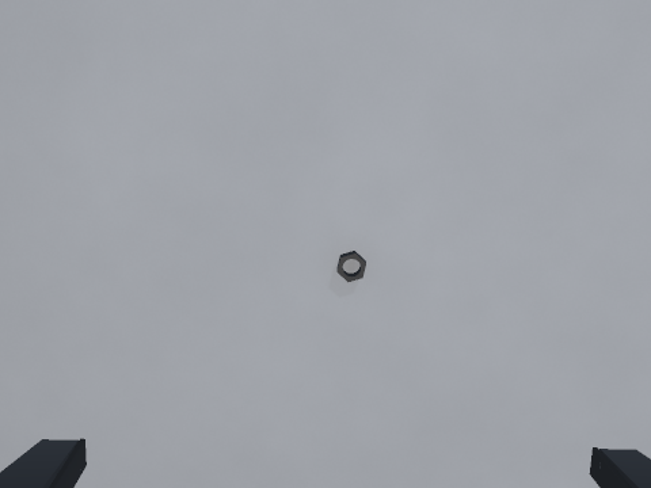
Prompt: distance camera the nut near (353, 275)
Reply in plain English.
Response: The scene depth at the nut near (353, 275) is 25.2 cm.

Prompt: The point at (328, 182) and the nut near (353, 275): distance? Reply in plain English.
Response: The actual distance between the point at (328, 182) and the nut near (353, 275) is close to 3.5 cm.

Prompt: In this picture, how far from the camera is the point at (467, 19)? Reply in plain English.
Response: The distance from the camera to the point at (467, 19) comes out to 23.7 cm.

Prompt: distance from camera to the point at (139, 374)? Reply in plain English.
Response: The estimated depth of the point at (139, 374) from the camera is 26.3 cm.

Prompt: What is the distance between the point at (629, 297) and the point at (486, 84), measured point to point? Reply in plain English.
Response: As the crow flies, the point at (629, 297) to the point at (486, 84) is 9.6 cm.

Prompt: What distance separates the point at (202, 363) from the camera? Reply in plain English.
Response: Seen from the camera, the point at (202, 363) lies at a depth of 26.3 cm.

